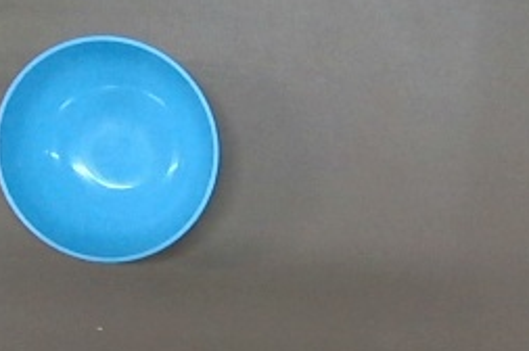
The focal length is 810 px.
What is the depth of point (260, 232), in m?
0.544
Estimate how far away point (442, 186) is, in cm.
53.9
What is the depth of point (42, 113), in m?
0.502
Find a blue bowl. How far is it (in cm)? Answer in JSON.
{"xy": [105, 138], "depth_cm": 52.0}
